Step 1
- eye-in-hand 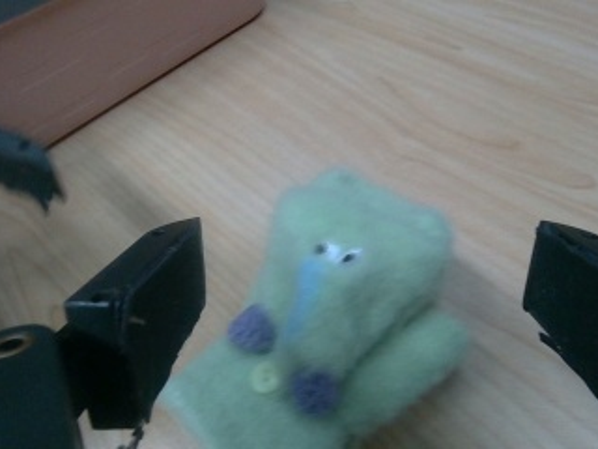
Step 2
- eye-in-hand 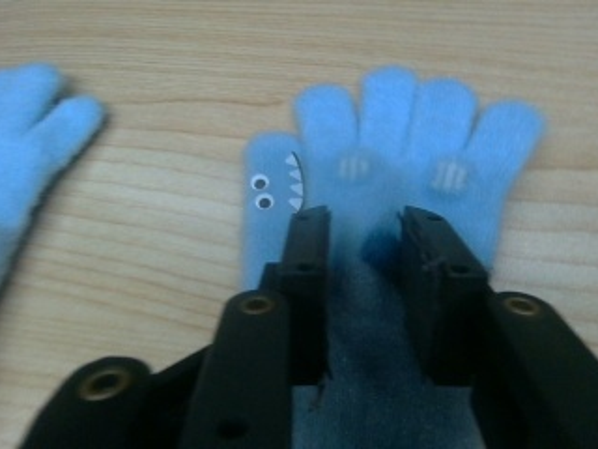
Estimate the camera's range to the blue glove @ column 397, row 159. 12.8 centimetres
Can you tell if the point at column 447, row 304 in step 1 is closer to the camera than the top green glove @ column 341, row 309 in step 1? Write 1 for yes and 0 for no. 0
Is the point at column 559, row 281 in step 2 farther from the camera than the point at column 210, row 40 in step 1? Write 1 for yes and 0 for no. 0
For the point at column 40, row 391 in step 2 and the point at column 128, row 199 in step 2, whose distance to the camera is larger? the point at column 128, row 199 in step 2
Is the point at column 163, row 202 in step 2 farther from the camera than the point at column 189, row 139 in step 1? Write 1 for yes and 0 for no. 0
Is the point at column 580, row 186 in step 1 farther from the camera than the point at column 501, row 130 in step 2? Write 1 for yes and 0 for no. 1
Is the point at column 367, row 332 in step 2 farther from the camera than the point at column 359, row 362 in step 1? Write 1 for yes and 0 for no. 0
